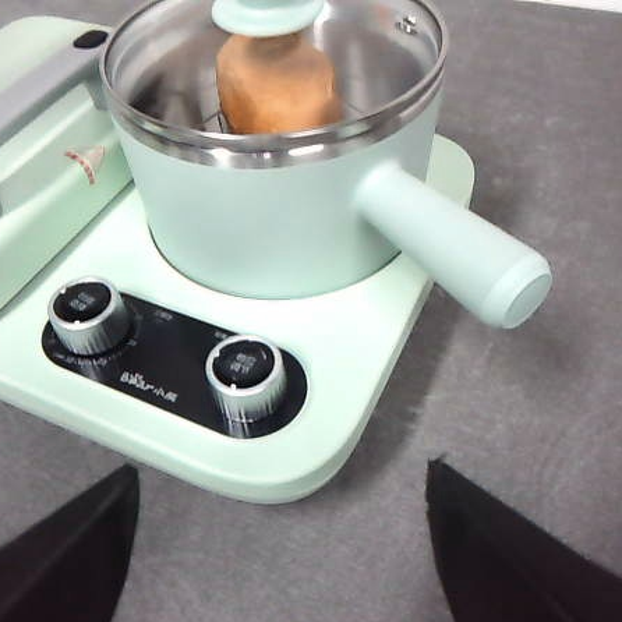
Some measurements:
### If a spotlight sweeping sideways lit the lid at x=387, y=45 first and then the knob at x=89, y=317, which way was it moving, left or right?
left

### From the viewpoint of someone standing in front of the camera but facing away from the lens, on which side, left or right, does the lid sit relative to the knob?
right

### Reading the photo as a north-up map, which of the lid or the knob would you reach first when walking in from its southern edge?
the knob

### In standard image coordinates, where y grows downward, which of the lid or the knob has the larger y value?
the knob

